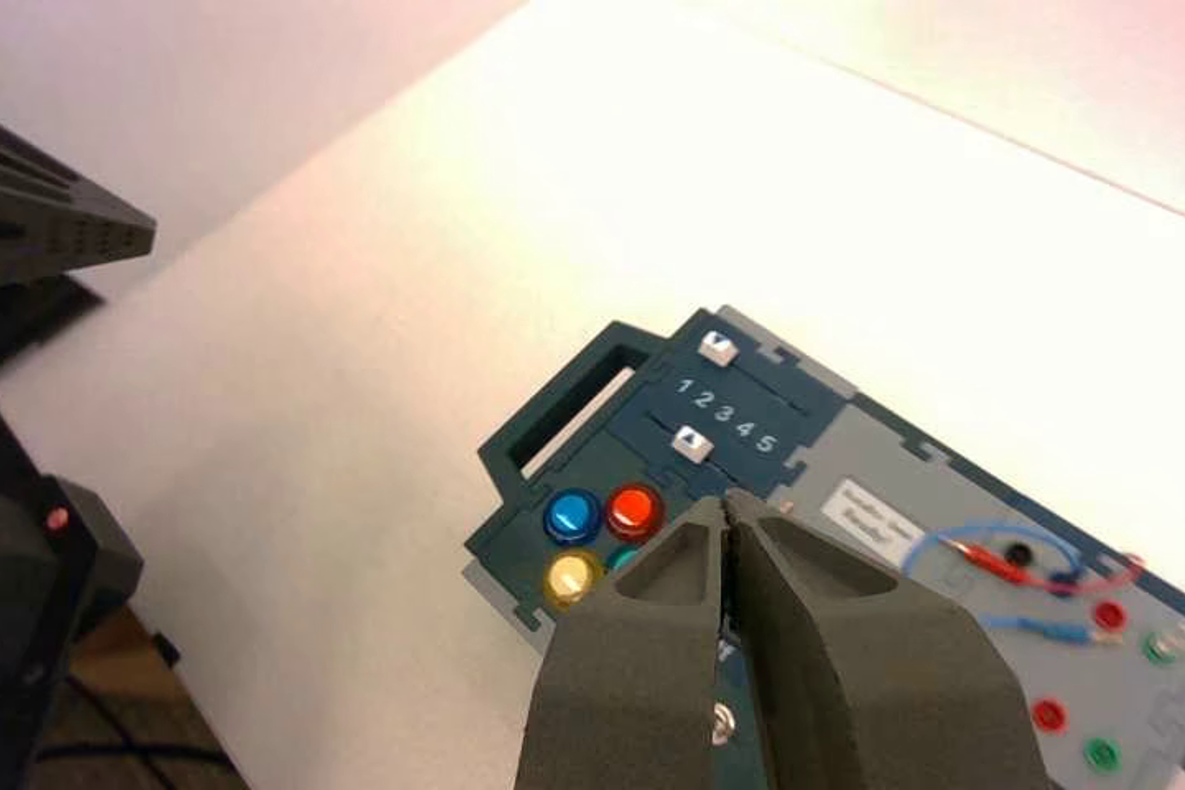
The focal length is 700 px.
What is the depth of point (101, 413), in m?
0.56
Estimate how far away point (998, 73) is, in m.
0.58
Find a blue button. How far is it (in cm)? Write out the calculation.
Location: (573, 511)
Edges: (543, 516), (598, 516)
Span in the image = 598 - 543 = 55 px
Real span ~ 2.9 cm
Depth = focal length * real span / span in the image = 700 * 2.9 / 55 = 36.9 cm
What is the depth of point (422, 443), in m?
0.51
